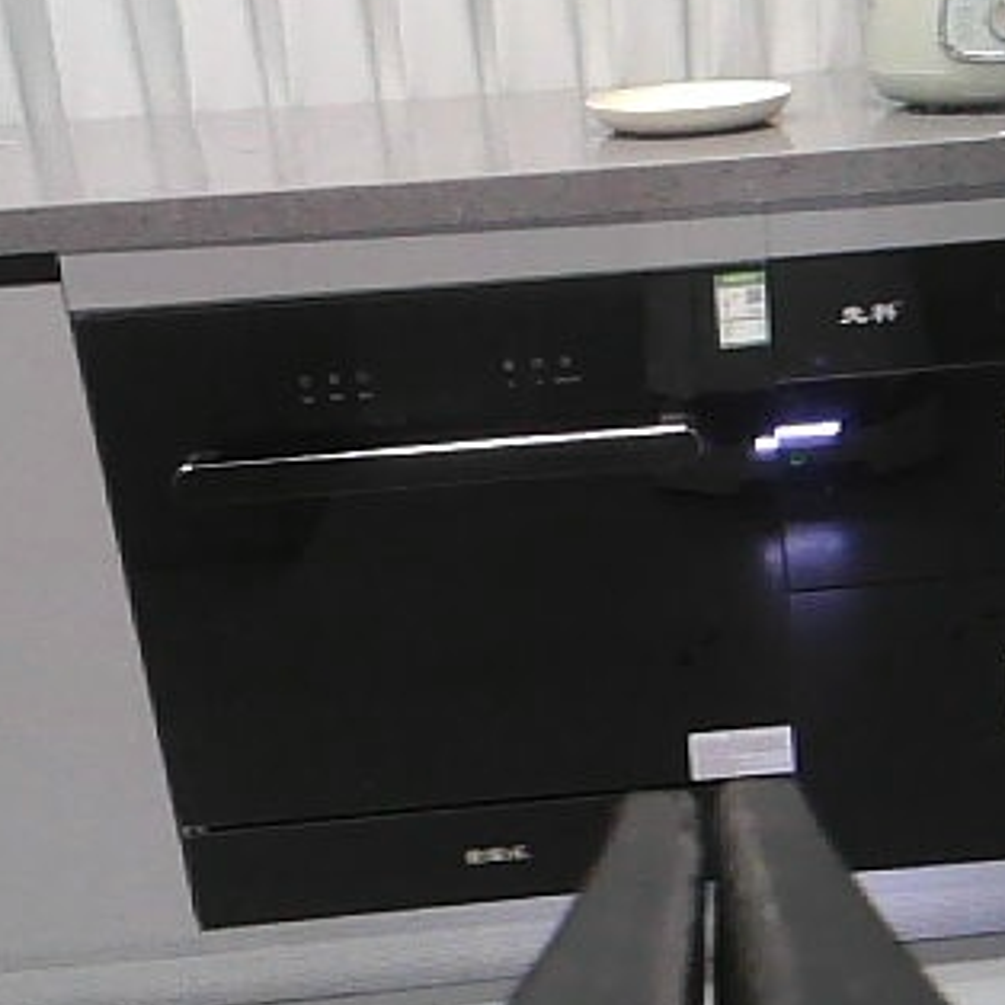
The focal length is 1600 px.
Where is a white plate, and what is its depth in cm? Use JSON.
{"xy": [699, 107], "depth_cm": 141.9}
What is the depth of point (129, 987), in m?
1.583
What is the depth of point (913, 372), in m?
1.398
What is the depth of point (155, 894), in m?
1.536
